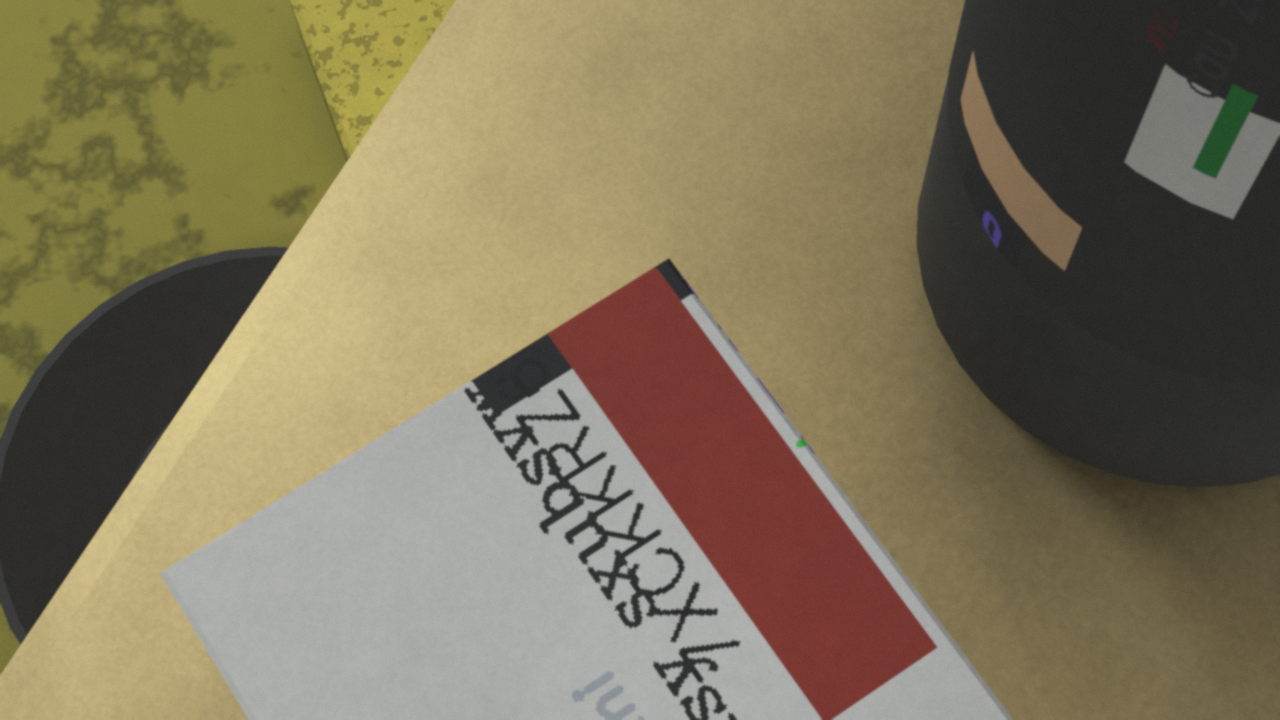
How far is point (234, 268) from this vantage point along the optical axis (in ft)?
2.101

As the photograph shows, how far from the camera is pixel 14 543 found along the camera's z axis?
61.1 cm

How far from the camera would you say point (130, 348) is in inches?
25.13

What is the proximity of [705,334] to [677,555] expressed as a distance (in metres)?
0.030

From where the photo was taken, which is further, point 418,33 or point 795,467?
point 418,33

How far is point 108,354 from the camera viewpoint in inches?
25.03

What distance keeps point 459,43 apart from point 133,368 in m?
0.332

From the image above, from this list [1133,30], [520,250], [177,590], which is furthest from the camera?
[520,250]

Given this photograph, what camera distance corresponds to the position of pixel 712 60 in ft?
1.090

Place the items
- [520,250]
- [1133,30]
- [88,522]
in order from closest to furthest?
1. [1133,30]
2. [520,250]
3. [88,522]

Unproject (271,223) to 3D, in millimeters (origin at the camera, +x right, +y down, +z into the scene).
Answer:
(-113, -42, 671)

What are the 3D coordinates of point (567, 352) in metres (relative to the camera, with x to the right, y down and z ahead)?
(-0.009, -0.001, 0.284)

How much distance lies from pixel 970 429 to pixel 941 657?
0.166 feet

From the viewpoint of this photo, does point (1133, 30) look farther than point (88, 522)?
No

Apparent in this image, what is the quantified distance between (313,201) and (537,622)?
0.421 meters

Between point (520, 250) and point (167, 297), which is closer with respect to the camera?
point (520, 250)

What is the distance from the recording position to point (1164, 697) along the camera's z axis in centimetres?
29.5

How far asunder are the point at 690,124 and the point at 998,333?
6.3 centimetres

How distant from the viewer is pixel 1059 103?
0.779ft

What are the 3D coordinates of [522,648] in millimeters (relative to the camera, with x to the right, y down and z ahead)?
(-14, 36, 269)

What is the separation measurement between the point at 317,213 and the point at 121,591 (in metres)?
0.063

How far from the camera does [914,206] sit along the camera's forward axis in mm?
323

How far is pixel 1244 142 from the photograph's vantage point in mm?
218
